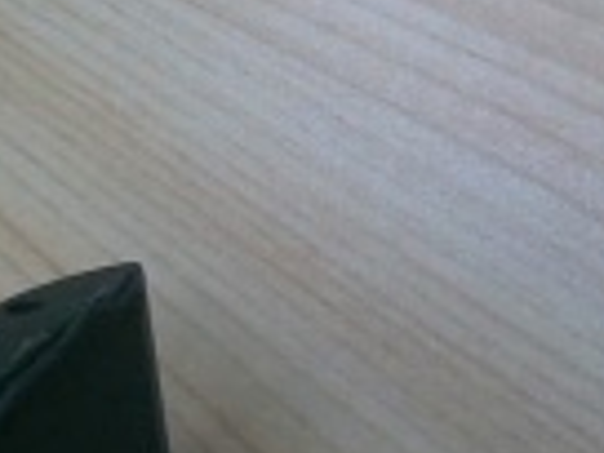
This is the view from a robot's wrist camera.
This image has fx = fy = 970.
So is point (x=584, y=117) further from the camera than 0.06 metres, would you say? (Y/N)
Y
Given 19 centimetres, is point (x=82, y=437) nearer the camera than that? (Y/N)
Y
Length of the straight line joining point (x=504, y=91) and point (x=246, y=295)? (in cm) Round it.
4
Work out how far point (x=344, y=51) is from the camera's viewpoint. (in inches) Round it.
5
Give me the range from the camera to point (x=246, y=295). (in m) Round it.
0.11
